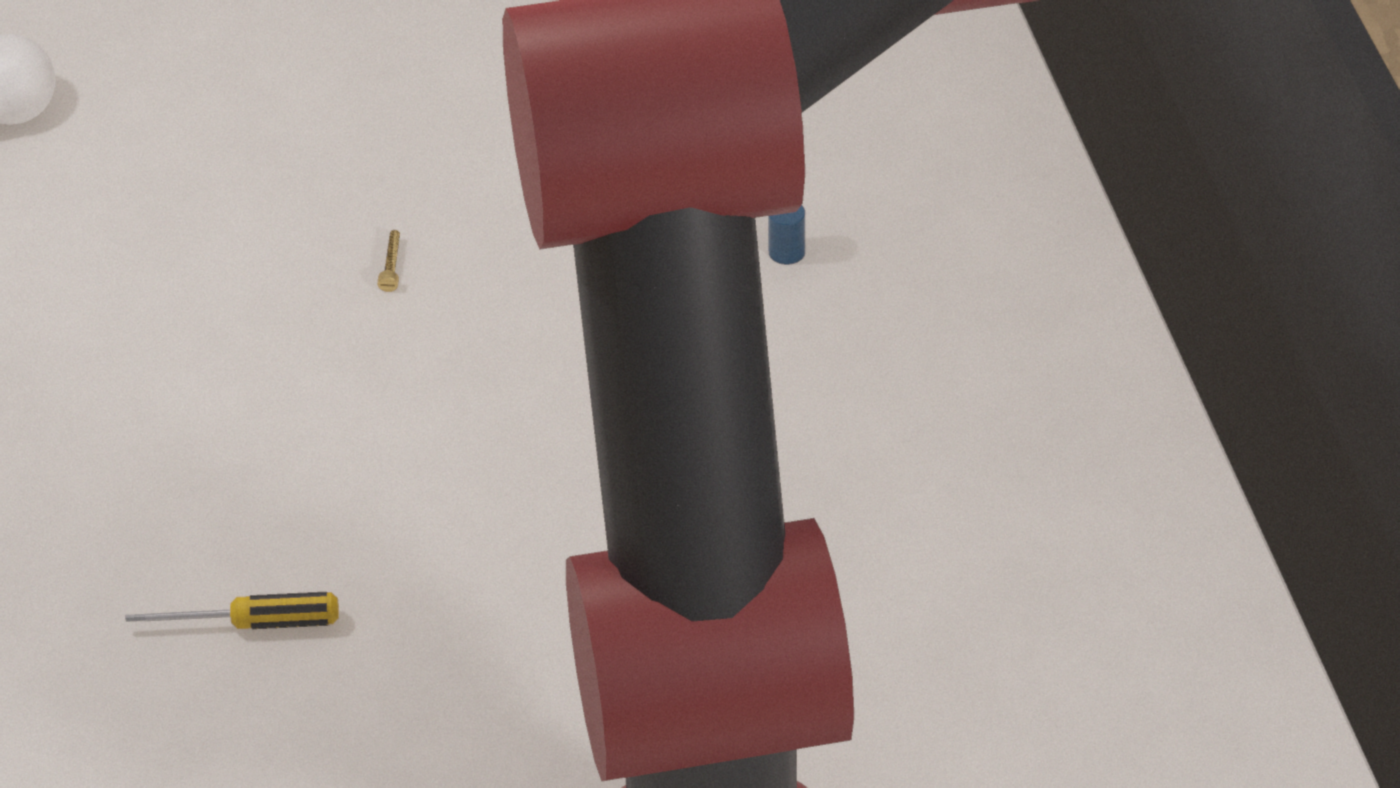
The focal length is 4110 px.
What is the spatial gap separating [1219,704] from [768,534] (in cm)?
35.4

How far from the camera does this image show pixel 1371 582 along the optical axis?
223.6cm

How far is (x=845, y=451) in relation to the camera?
213.2 centimetres

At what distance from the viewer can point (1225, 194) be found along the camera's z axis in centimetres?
237.6

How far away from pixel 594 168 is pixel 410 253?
602 mm

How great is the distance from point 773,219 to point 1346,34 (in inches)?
12.59

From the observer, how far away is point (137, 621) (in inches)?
80.61

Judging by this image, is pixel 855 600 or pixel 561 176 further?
pixel 855 600

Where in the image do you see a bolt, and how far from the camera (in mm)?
(389, 273), 2216 mm

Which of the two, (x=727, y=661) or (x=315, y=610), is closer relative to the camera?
(x=727, y=661)

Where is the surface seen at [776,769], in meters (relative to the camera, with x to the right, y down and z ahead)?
(0.034, 0.166, 1.813)

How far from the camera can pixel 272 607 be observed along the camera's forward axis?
2.040 metres

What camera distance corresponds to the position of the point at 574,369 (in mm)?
2178

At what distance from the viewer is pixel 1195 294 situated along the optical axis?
8.122ft

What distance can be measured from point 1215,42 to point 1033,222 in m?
0.178

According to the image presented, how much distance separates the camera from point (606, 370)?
1.717 metres

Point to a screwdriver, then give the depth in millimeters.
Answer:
(264, 611), 2040 millimeters

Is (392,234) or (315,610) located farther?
(392,234)

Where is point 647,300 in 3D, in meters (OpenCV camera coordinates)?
(-0.022, -0.038, 1.692)
